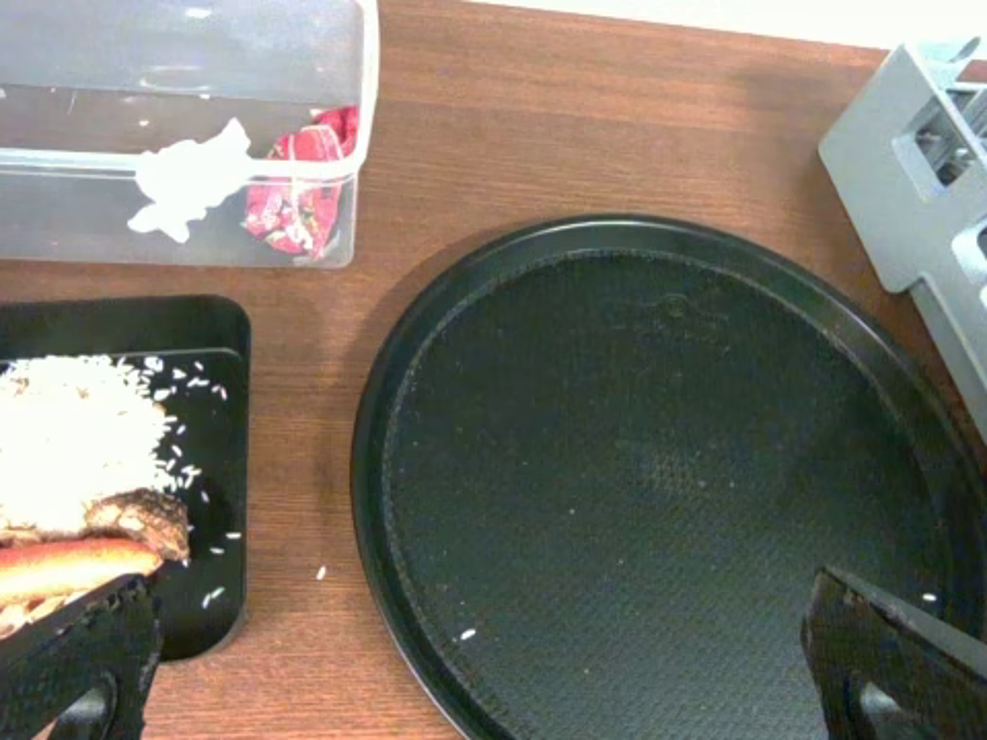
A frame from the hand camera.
Question: How far are the tips of the gripper jaws from the rice at 48,434?
Answer: The gap is 333 millimeters.

Question: fingers to the black tray at 656,434 how far
Answer: Close to 321 millimeters.

